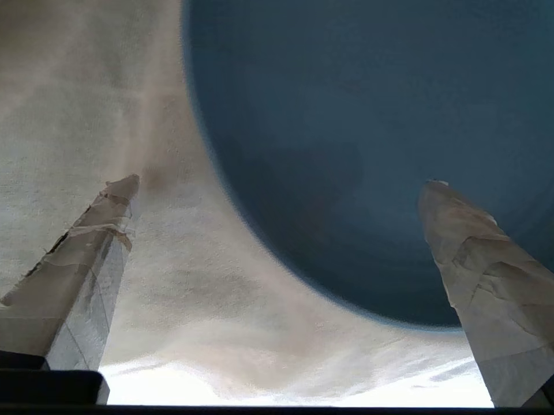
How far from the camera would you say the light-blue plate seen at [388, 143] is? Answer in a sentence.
In camera coordinates, the light-blue plate seen at [388, 143] has a depth of 17.4 centimeters.

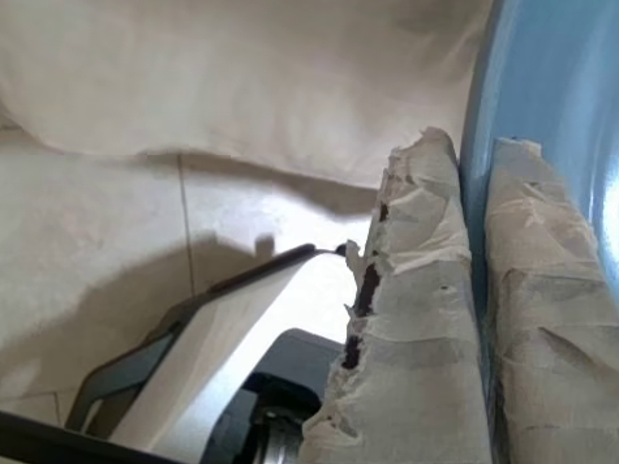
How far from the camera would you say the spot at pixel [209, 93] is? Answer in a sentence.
In camera coordinates, the spot at pixel [209, 93] has a depth of 77.8 centimeters.

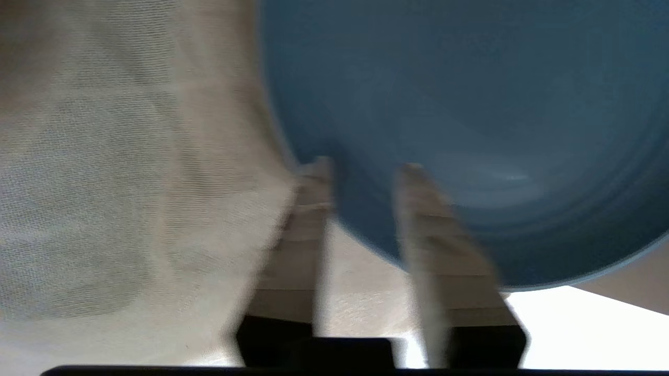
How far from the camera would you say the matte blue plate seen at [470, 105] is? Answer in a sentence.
In camera coordinates, the matte blue plate seen at [470, 105] has a depth of 17.7 centimeters.

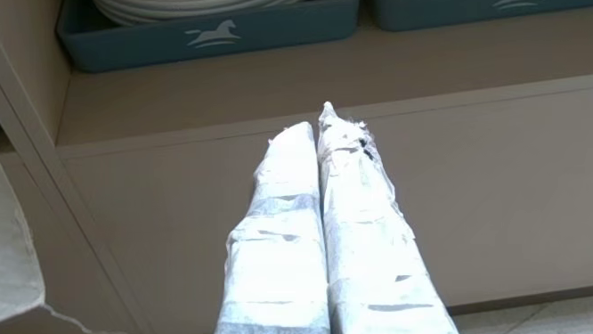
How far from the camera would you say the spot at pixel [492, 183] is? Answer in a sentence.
In camera coordinates, the spot at pixel [492, 183] has a depth of 57.7 centimeters.

